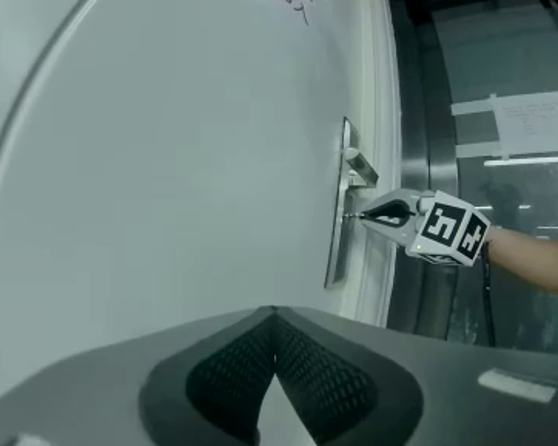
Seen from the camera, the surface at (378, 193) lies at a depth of 19.5 in.
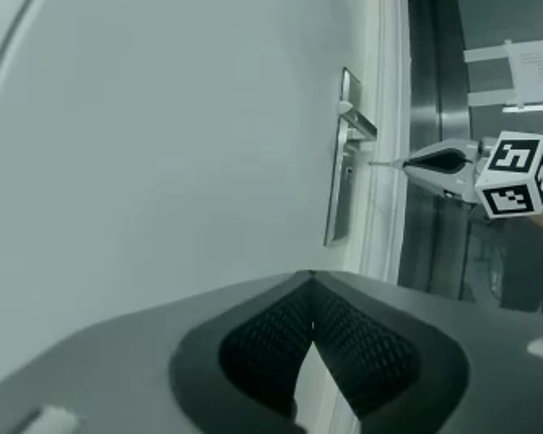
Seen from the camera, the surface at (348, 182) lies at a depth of 17.4 in.
